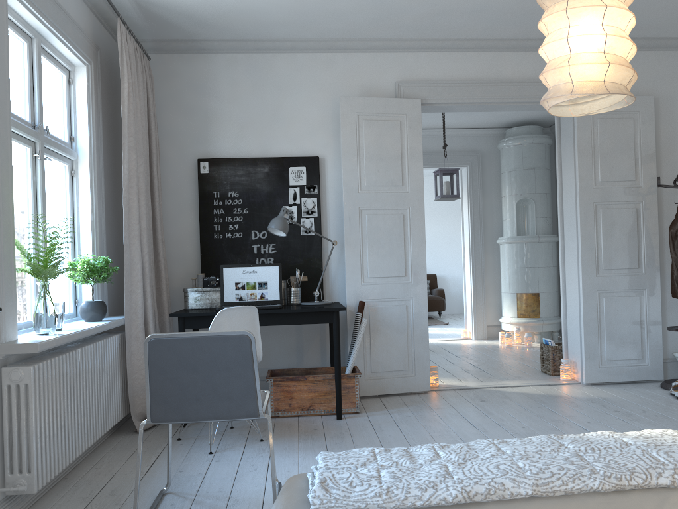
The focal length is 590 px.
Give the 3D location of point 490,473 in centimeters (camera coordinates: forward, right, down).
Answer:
(118, 31, 42)

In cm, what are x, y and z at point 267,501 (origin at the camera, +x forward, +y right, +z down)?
(261, -32, 105)

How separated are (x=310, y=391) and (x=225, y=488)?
1359 mm

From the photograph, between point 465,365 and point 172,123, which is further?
point 465,365

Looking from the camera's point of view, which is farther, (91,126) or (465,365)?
(465,365)

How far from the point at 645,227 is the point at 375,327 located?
237 cm

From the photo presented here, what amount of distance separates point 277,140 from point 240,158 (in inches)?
13.1

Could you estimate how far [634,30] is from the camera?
4629mm

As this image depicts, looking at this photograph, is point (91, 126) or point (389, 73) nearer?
point (91, 126)

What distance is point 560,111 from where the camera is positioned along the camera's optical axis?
7.64 ft

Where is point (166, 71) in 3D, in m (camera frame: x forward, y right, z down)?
(4.62, -1.36, -1.52)

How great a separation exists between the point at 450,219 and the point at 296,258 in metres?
7.78

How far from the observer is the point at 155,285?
13.8 feet

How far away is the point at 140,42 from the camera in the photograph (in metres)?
4.51

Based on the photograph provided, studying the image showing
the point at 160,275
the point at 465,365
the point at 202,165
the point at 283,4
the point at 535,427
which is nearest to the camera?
the point at 535,427

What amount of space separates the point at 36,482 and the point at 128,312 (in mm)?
1386

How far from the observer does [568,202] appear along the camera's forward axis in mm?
4978

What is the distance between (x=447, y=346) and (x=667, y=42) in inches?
158

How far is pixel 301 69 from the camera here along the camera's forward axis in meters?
4.69

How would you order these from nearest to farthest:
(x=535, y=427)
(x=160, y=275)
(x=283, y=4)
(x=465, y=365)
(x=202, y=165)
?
1. (x=535, y=427)
2. (x=283, y=4)
3. (x=160, y=275)
4. (x=202, y=165)
5. (x=465, y=365)

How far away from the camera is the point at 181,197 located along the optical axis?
15.2ft

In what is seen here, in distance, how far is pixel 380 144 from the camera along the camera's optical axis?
4607 millimetres

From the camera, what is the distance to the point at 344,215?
14.9 ft
